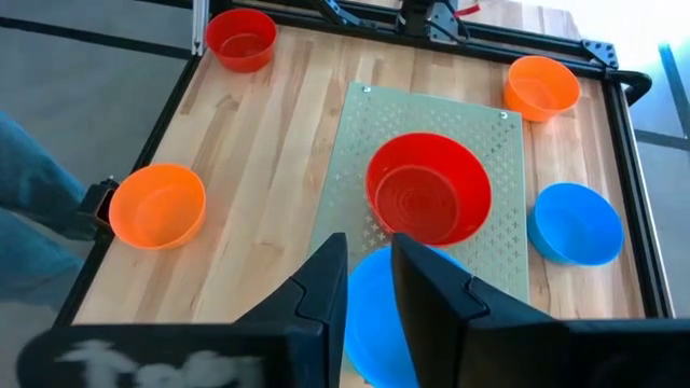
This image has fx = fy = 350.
Please compute the straight-line distance between point <658, 194> and point <272, 225>.
A. 185.5 centimetres
B. 545.4 centimetres
C. 108.2 centimetres
D. 318.0 centimetres
A. 185.5 centimetres
Of the two, point <580, 289> and point <46, 17>, which is closest to the camera?
A. point <580, 289>
B. point <46, 17>
A. point <580, 289>
please estimate depth for point <41, 84>
A. 313.4 centimetres
B. 156.3 centimetres
C. 628.5 centimetres
D. 1260.5 centimetres
B. 156.3 centimetres
